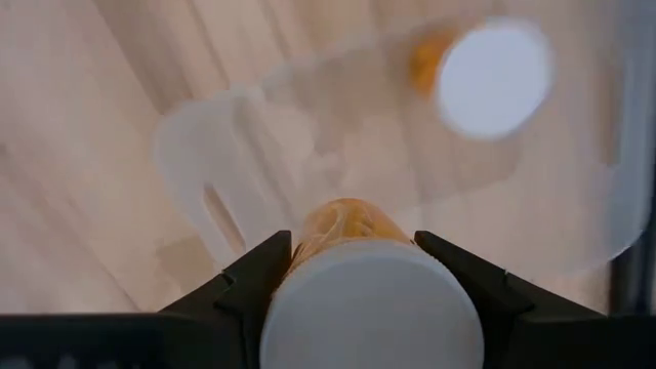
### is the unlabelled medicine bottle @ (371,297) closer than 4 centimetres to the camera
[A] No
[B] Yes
A

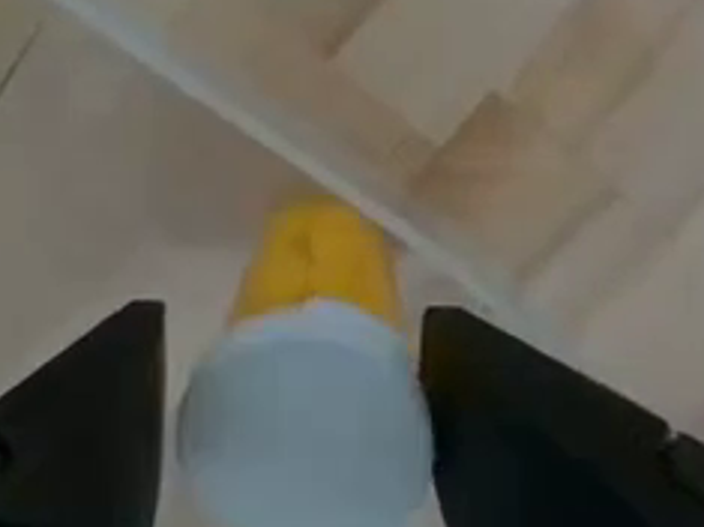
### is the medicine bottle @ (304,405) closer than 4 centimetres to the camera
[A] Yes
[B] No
B

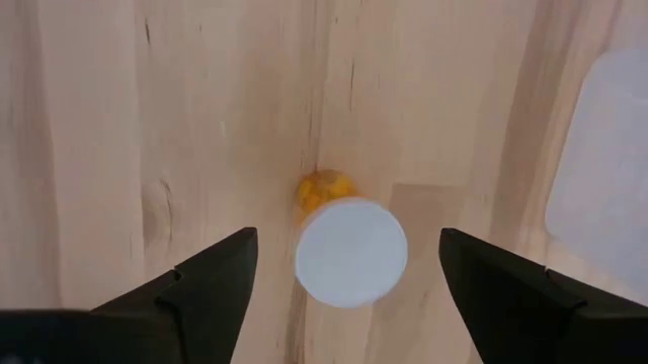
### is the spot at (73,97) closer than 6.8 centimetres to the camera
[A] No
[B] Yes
A

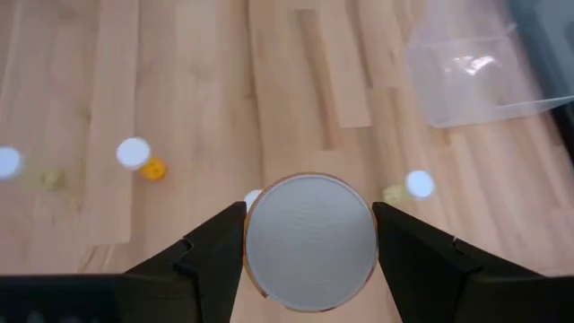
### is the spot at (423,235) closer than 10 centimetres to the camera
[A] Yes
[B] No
A

